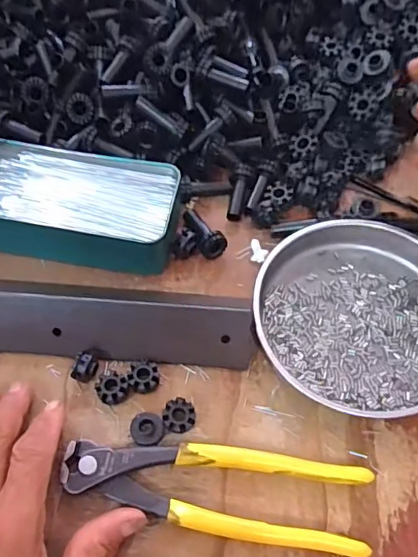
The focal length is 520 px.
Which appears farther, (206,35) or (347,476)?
(206,35)

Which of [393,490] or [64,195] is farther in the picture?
[64,195]

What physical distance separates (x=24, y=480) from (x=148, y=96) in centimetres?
26.5

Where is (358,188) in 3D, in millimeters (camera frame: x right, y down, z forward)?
(106, -60, 400)

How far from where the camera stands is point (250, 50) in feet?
1.368

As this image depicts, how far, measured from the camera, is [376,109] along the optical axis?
1.319ft

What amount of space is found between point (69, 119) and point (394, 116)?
227mm

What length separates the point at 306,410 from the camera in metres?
0.305

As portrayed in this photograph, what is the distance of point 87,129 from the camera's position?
373mm

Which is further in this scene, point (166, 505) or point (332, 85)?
point (332, 85)

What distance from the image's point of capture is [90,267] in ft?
1.163

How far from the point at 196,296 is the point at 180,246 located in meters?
0.034

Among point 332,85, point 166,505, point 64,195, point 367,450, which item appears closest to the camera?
point 166,505

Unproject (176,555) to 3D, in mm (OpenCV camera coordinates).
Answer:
(-17, 147, 256)

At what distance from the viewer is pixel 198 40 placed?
16.06 inches

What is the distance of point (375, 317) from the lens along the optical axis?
341mm

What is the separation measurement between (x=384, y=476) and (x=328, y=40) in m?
0.328

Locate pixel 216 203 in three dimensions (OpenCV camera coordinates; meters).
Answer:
(0.005, -0.051, 0.390)

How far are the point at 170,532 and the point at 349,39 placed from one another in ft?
1.249

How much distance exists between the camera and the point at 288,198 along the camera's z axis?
37.7 centimetres

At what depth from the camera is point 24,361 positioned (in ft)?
1.038

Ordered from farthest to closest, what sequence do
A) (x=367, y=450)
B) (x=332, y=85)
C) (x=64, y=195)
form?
(x=332, y=85), (x=64, y=195), (x=367, y=450)

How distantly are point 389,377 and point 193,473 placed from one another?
0.131 m
